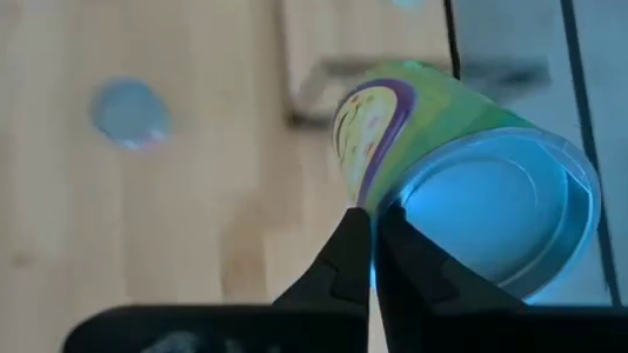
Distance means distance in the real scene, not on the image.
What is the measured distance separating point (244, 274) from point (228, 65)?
0.23 m

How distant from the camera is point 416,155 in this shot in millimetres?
101

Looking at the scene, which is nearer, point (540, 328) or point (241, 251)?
point (540, 328)

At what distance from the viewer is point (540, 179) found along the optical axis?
0.12 metres

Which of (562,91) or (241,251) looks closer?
(241,251)

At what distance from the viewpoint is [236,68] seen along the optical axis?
43.4 centimetres

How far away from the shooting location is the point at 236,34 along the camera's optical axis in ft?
1.43

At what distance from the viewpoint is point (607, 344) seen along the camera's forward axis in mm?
33

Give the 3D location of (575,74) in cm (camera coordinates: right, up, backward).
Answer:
(117.6, 45.7, -163.6)

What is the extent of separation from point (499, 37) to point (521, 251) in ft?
5.61

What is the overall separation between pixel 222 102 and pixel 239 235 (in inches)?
5.85

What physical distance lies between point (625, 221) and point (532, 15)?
100.0cm

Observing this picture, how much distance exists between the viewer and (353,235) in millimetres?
87

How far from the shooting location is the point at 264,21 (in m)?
0.45

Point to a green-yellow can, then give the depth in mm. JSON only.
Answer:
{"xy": [423, 134], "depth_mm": 106}

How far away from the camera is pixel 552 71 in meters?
1.60

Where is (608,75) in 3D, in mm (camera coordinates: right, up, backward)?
(1366, 466, -1681)

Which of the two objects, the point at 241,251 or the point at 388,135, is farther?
the point at 241,251
